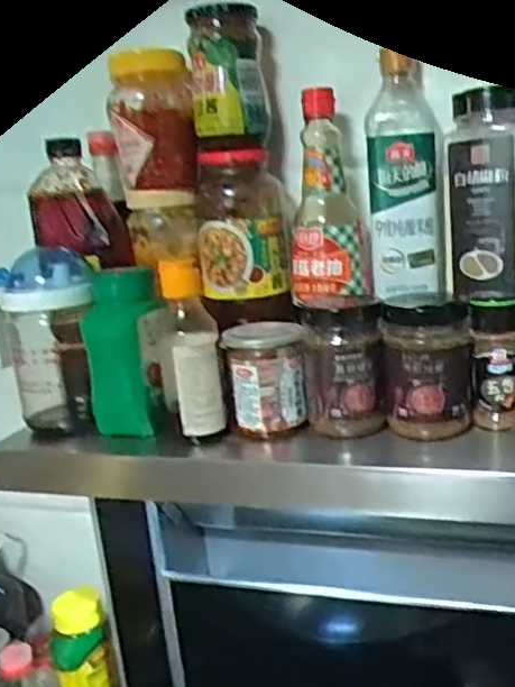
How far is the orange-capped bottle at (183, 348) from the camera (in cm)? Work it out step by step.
Endpoints: (161, 260), (205, 438)
Actual span ≈ 14.9 cm
Span in pixels = √((205 - 161)² + (438 - 260)²) = 183 px
Focal length ≈ 710 px
Distance from the camera = focal length · actual span / span in pixels = 710 · 14.9 / 183 = 57.8 cm
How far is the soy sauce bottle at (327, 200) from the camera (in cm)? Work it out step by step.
Endpoints: (323, 87), (331, 299)
Actual span ≈ 19.1 cm
Span in pixels = √((331 - 323)² + (299 - 87)²) = 212 px
Distance from the camera = focal length · actual span / span in pixels = 710 · 19.1 / 212 = 64.0 cm
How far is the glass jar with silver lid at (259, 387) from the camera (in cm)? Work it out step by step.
Endpoints: (264, 321), (264, 439)
Actual span ≈ 9.7 cm
Span in pixels = 439 - 321 = 118 px
Distance from the camera = focal length · actual span / span in pixels = 710 · 9.7 / 118 = 58.4 cm
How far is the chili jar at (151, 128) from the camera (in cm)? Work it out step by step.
Endpoints: (143, 47), (159, 205)
Actual span ≈ 14.7 cm
Span in pixels = √((159 - 143)² + (205 - 47)²) = 159 px
Distance from the camera = focal length · actual span / span in pixels = 710 · 14.7 / 159 = 65.6 cm
